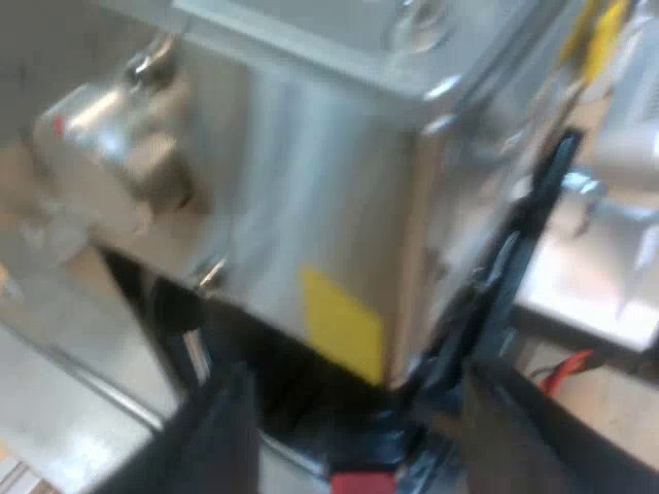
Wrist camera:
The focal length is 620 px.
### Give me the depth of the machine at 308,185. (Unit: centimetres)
Its depth is about 14 centimetres.

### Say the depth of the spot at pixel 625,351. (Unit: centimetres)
Somewhere near 25 centimetres.

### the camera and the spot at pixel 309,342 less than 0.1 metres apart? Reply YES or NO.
NO

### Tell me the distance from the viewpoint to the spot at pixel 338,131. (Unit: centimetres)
The spot at pixel 338,131 sits about 12 centimetres away.

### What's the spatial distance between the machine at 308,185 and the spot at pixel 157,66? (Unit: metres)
They're about 0.04 metres apart.

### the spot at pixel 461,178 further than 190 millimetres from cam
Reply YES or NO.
NO

